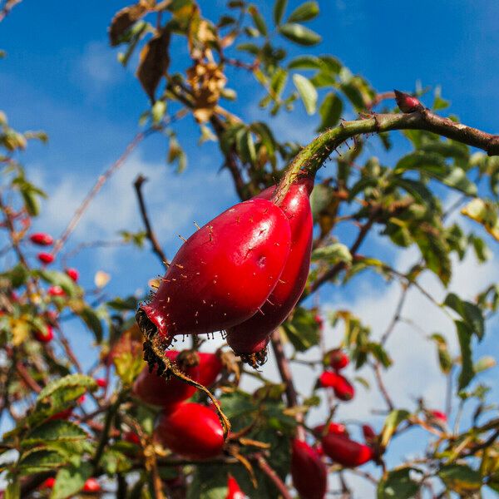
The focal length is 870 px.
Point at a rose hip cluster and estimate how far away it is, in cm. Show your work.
Location: (238, 274)
Opposite edges: (161, 347), (313, 185)
Size in pixels = √((313 - 161)² + (347 - 185)²) = 222 px
True size ≈ 2.8 cm
Depth = focal length · true size / size in pixels = 870 · 2.8 / 222 = 11.0 cm
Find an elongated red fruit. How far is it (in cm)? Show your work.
Location: (287, 284)
Opposite edges: (250, 363), (312, 180)
Size in pixels = √((312 - 250)² + (363 - 180)²) = 193 px
True size ≈ 2.5 cm
Depth = focal length · true size / size in pixels = 870 · 2.5 / 193 = 11.3 cm
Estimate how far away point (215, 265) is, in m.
0.109
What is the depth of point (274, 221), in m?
0.112
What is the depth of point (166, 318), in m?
0.110
